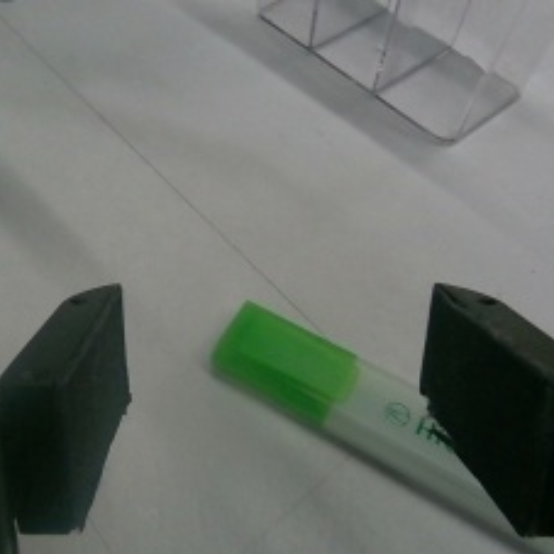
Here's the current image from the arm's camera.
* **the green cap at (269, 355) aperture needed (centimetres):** 2.3
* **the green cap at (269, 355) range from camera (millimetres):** 160
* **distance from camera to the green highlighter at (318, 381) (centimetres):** 15.6
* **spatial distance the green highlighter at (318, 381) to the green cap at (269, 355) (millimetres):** 16
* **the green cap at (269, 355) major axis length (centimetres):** 4.0
